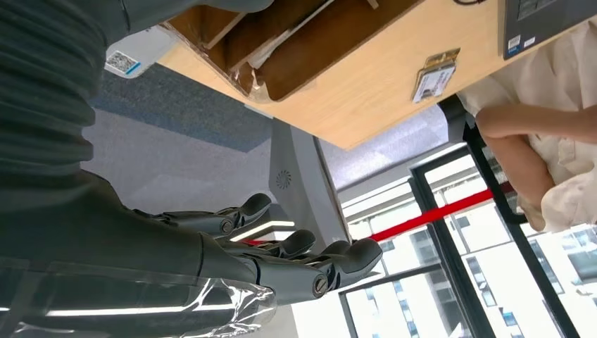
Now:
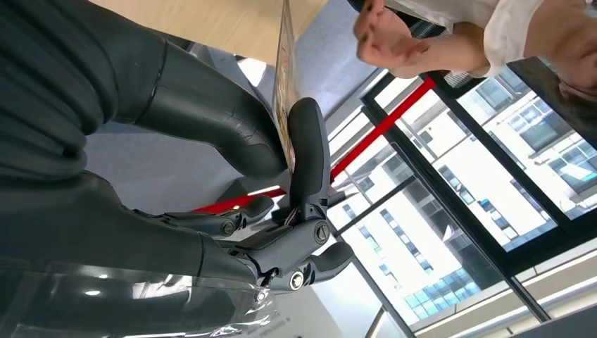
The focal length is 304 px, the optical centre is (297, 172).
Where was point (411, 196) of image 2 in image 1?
[429, 277]
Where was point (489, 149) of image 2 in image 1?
[525, 258]
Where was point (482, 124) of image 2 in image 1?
[528, 234]
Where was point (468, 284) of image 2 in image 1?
out of view
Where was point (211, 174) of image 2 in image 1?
[243, 188]
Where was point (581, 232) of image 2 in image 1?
out of view
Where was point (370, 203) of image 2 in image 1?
[386, 271]
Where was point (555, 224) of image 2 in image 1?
out of view
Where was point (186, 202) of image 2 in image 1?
[211, 205]
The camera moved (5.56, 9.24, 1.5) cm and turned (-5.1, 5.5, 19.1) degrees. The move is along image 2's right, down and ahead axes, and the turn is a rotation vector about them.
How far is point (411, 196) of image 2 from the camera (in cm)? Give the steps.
Same point in image 1: (429, 277)
Lens distortion: small
Without the rotation = (429, 277) rotated by (5.1, -5.5, -19.1) degrees = (415, 204)
Disparity in y = 204 - 196 = 8 px, too small to triangulate
Depth by eye ≈ 351.5 cm
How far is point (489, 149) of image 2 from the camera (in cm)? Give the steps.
Same point in image 1: (525, 258)
Lens distortion: small
Without the rotation = (525, 258) rotated by (5.1, -5.5, -19.1) degrees = (491, 157)
Disparity in y = 157 - 149 = 8 px, too small to triangulate
Depth by eye ≈ 290.2 cm
